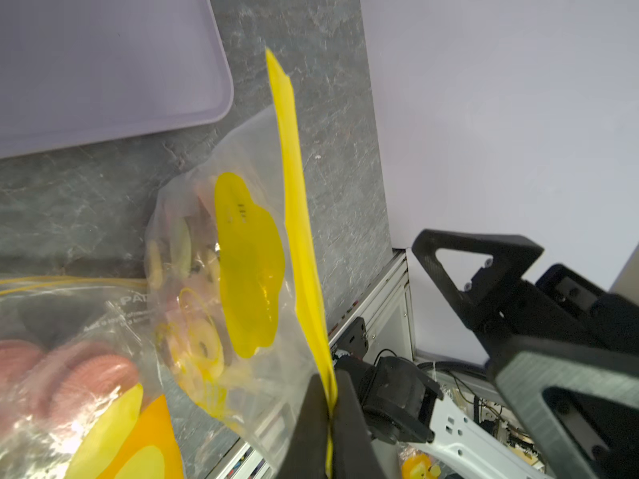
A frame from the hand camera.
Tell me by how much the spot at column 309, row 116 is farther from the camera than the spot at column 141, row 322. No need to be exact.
0.14 m.

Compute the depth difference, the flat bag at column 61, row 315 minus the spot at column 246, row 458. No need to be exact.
-0.13 m.

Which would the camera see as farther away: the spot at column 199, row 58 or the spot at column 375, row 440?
The spot at column 375, row 440.

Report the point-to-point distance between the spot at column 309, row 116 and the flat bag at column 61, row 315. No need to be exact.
0.30 m.

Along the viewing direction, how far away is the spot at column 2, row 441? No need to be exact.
0.14 m.

